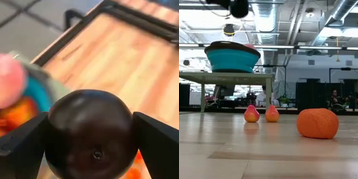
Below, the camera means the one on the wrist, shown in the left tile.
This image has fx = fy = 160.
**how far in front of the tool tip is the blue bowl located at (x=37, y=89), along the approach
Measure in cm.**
about 13.6 centimeters

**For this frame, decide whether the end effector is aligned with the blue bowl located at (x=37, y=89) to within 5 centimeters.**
no

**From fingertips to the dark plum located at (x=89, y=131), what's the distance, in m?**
about 0.026 meters

